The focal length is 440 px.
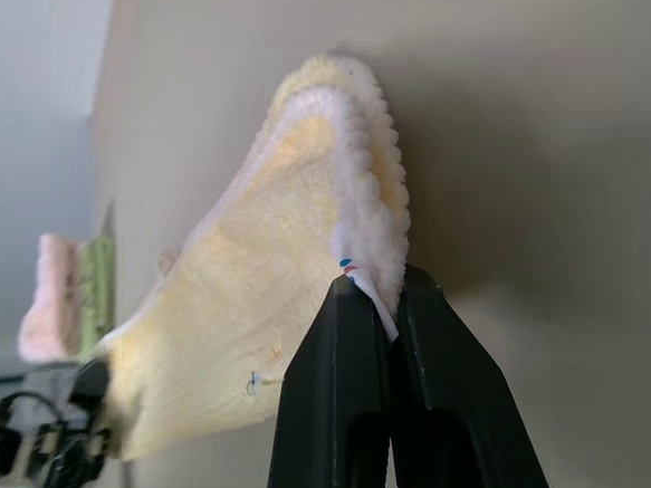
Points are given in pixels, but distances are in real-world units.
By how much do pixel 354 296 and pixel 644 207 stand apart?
0.055 m

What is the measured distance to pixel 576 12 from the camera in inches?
3.41

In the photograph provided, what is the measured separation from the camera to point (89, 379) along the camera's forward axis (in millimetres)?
402

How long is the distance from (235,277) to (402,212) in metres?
0.101

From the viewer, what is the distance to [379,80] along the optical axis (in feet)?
0.396

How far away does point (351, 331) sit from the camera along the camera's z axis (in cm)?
6.7

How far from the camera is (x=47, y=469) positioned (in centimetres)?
37.2

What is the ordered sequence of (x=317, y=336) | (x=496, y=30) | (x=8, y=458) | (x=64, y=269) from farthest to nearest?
(x=64, y=269) > (x=8, y=458) > (x=496, y=30) > (x=317, y=336)

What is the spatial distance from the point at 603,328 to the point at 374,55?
9.1 cm

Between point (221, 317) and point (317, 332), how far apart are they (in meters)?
0.131

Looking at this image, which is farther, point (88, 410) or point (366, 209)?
point (88, 410)

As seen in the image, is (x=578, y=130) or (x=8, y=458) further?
(x=8, y=458)

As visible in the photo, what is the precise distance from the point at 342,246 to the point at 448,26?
66 mm

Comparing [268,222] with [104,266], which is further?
[104,266]

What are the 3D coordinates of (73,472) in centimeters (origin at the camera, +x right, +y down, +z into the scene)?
(-21.6, 19.6, 37.7)

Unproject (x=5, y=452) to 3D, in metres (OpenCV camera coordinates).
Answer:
(-0.269, 0.175, 0.370)

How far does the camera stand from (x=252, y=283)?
0.532ft

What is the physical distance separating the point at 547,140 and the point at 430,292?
0.145ft

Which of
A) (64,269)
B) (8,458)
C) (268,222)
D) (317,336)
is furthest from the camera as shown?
(64,269)

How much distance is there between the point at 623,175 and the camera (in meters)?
0.081

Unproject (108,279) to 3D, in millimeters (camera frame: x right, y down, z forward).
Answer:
(-283, 47, 577)

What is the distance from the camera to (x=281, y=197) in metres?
0.141

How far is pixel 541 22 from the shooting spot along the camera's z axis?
9.2cm
